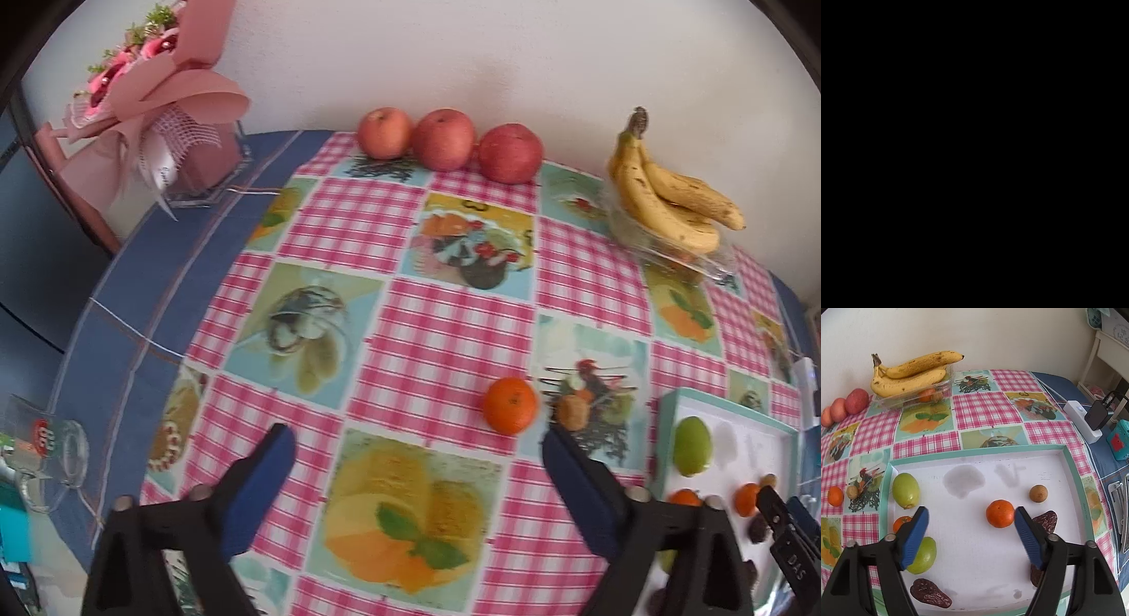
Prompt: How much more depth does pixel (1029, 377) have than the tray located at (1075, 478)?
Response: 171mm behind.

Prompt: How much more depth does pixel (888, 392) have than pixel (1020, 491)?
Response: 32mm behind.

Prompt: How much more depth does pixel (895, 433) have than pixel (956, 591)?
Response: 115mm behind.

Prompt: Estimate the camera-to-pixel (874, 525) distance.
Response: It's roughly 170mm from the lens.

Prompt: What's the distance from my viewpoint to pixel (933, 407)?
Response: About 283mm from the camera.

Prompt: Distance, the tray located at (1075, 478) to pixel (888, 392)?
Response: Best guess: 374mm.

